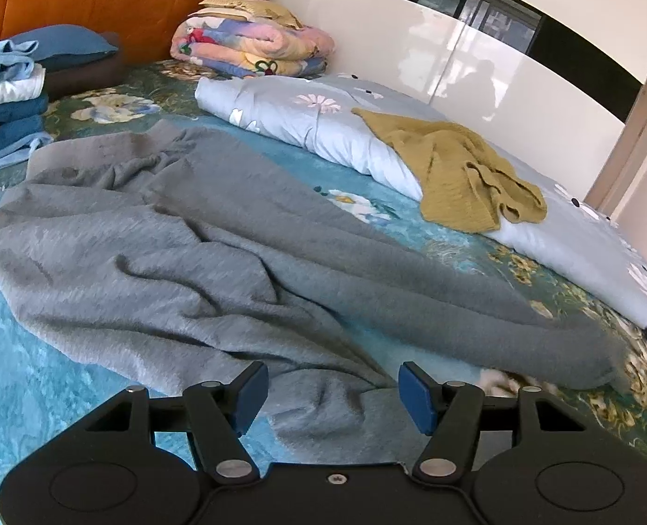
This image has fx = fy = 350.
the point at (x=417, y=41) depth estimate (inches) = 58.1
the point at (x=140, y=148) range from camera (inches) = 15.0
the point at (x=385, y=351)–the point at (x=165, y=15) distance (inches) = 49.1
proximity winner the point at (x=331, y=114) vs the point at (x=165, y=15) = point at (x=331, y=114)
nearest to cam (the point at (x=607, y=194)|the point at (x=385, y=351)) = point at (x=385, y=351)
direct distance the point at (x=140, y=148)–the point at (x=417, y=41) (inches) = 64.3
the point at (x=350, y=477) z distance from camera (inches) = 2.2
